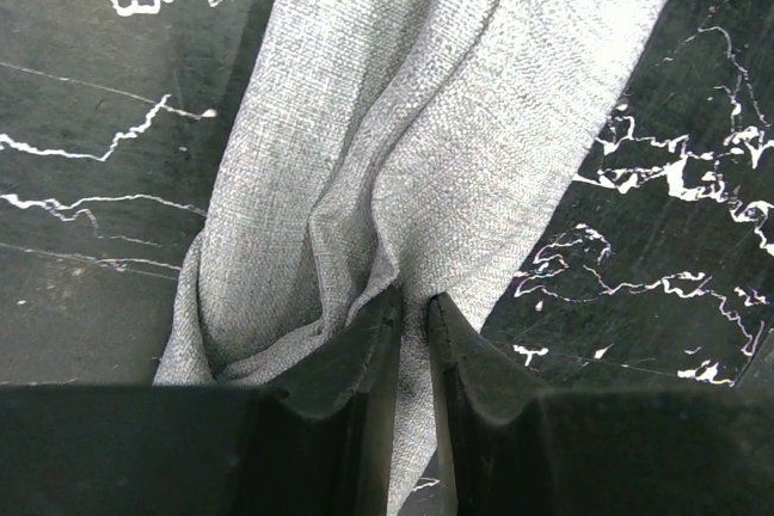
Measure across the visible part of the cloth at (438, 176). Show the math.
True span: about 9.1 cm
Edges: (251, 78), (541, 230)
Apparent span = sqrt((541 - 251)^2 + (230 - 78)^2) = 327 px
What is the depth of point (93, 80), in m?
0.109
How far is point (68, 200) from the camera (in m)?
0.116
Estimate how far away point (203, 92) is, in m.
0.118
